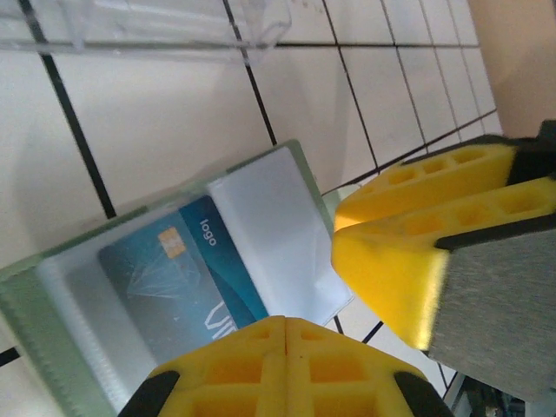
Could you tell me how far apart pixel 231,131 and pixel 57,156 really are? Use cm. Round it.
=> ~8 centimeters
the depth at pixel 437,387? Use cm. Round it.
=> It's about 28 centimeters away.
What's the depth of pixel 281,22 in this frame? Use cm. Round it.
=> Somewhere near 22 centimeters.
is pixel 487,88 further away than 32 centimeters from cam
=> yes
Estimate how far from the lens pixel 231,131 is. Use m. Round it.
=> Pixel 231,131 sits about 0.18 meters away.
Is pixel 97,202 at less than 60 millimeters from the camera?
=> no
